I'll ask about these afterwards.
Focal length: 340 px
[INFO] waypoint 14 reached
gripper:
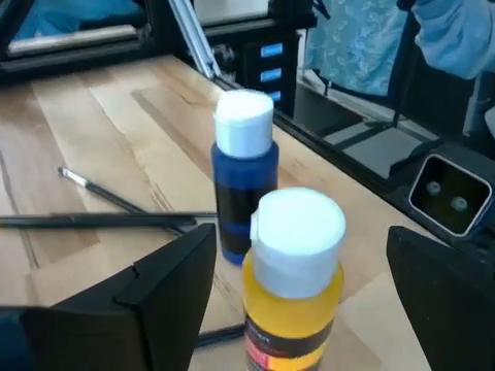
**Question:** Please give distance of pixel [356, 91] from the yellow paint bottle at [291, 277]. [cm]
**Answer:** 215.8 cm

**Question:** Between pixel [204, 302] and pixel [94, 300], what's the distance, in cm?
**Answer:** 3.6 cm

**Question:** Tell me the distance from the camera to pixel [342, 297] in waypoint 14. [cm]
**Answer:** 17.8 cm

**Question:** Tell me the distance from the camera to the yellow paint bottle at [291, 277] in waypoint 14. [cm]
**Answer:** 9.0 cm

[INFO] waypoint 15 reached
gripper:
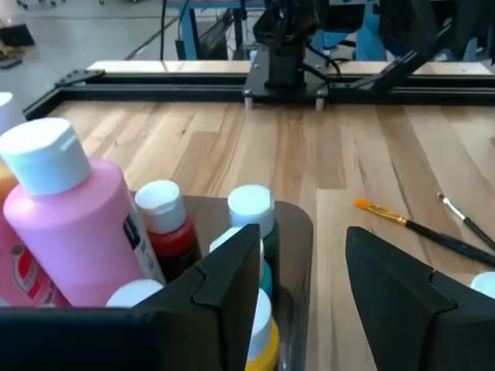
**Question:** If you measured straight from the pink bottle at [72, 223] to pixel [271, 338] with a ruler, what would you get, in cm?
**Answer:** 9.9 cm

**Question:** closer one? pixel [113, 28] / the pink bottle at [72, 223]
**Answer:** the pink bottle at [72, 223]

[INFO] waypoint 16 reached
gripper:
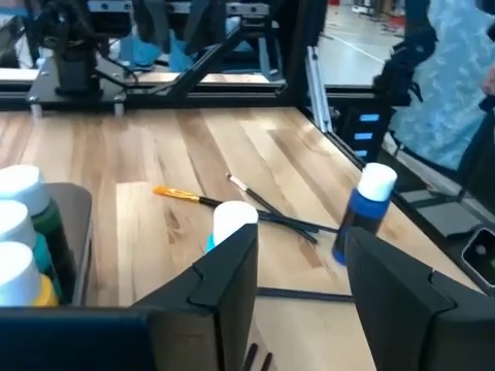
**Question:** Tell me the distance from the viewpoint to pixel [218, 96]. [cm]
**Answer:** 57.1 cm

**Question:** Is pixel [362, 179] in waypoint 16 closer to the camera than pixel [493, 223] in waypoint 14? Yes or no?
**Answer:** no

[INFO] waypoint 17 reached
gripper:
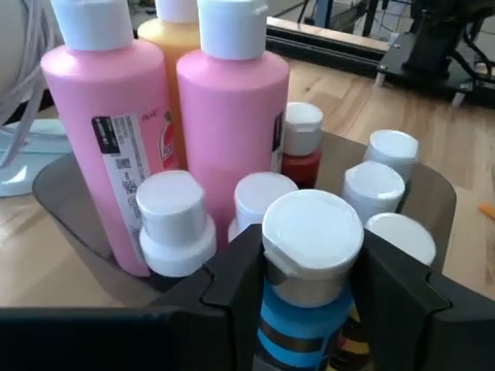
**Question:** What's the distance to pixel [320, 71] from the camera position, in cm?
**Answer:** 48.8 cm

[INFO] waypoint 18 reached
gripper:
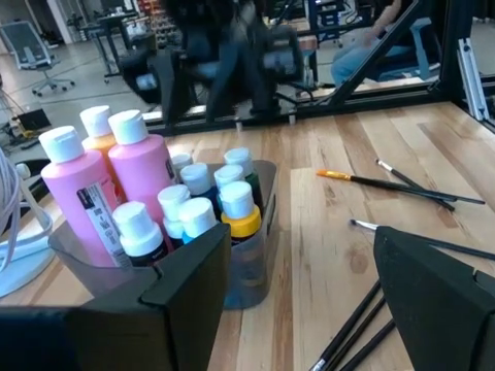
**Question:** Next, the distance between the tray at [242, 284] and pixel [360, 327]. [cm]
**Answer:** 9.8 cm

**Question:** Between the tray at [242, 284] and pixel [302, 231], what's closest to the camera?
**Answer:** the tray at [242, 284]

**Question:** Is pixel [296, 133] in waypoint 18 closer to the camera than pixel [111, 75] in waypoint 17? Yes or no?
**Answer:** no

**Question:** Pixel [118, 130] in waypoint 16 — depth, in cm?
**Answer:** 47.8 cm

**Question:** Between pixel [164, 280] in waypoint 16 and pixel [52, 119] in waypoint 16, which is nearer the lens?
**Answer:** pixel [164, 280] in waypoint 16

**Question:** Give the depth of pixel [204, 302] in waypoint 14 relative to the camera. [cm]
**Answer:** 9.4 cm

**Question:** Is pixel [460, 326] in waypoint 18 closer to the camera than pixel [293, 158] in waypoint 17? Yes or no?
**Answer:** yes

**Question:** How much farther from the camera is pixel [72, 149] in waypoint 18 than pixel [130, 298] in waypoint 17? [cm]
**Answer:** 7.5 cm

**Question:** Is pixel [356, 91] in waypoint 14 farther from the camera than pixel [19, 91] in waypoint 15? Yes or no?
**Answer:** no

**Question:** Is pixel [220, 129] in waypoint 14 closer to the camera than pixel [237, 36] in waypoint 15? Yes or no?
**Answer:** yes

